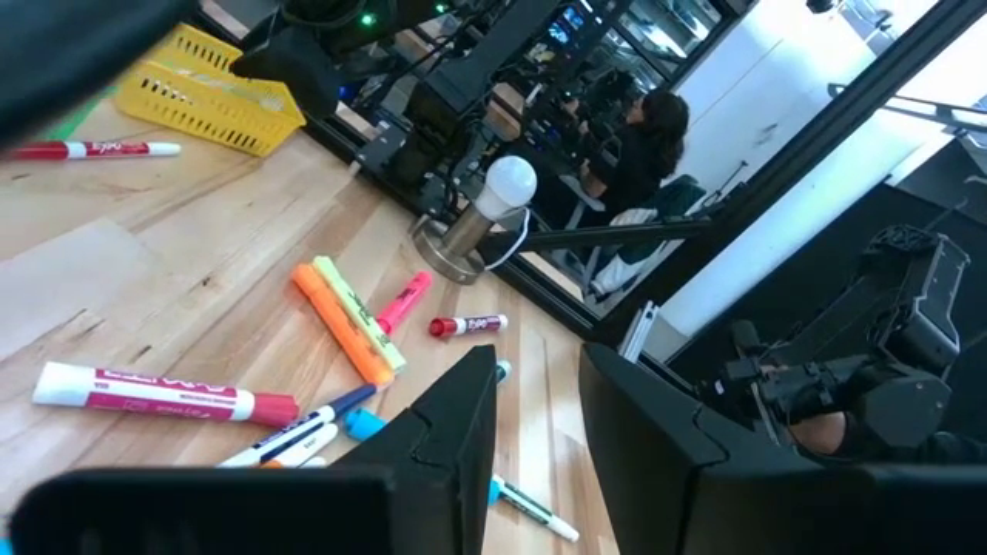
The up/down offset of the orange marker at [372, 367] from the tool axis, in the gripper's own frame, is 13.0 cm down.
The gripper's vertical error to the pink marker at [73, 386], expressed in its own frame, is 6.8 cm down.
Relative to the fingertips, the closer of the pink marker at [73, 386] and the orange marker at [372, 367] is the pink marker.
